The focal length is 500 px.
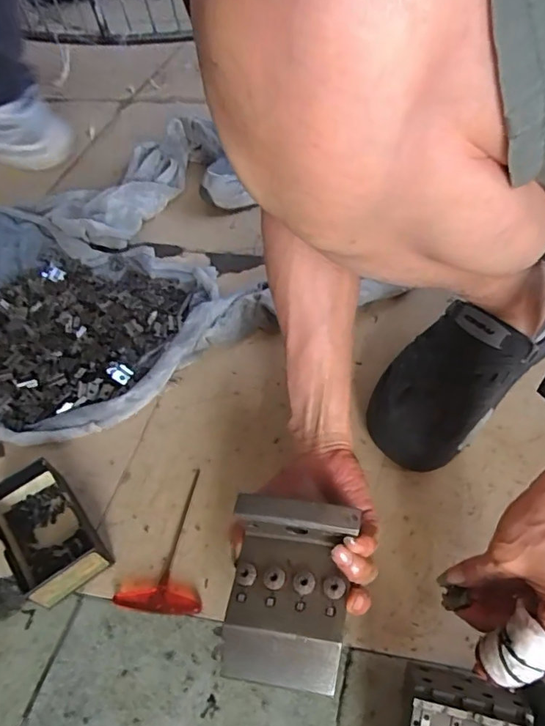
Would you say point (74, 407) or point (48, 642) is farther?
point (74, 407)

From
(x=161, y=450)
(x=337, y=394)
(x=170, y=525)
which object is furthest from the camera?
(x=161, y=450)

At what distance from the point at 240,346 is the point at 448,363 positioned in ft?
0.858

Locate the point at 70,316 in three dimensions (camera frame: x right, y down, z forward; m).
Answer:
(-0.265, -0.057, 0.712)

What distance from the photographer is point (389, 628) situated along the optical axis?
0.397m

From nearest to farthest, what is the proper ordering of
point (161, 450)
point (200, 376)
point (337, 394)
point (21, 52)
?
1. point (337, 394)
2. point (161, 450)
3. point (200, 376)
4. point (21, 52)

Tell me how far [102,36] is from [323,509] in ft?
4.083

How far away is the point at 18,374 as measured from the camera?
2.110ft

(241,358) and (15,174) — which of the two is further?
(15,174)

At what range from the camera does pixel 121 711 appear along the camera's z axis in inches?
15.27

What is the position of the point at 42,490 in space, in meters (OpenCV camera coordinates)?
(-0.241, 0.138, 0.543)

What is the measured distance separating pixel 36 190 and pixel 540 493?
973mm

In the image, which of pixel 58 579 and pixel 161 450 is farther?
pixel 161 450

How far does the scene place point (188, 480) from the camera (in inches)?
20.64

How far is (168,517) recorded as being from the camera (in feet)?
1.633

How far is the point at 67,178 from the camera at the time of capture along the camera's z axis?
1039 millimetres

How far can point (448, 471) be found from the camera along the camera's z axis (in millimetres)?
481

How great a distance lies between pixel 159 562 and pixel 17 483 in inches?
6.64

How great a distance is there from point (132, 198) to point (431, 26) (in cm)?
75.0

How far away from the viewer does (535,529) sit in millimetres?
295

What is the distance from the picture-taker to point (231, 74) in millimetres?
179

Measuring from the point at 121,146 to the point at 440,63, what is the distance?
3.557 feet

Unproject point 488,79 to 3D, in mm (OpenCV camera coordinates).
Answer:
(75, -97, 178)
